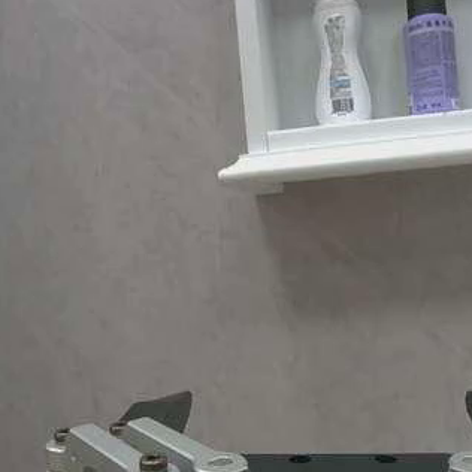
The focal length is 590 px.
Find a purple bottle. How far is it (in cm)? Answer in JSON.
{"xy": [427, 32], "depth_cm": 50.6}
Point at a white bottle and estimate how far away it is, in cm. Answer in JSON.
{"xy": [342, 87], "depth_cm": 51.3}
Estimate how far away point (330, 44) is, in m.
0.514
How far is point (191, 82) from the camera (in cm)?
60.0
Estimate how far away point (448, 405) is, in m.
0.579
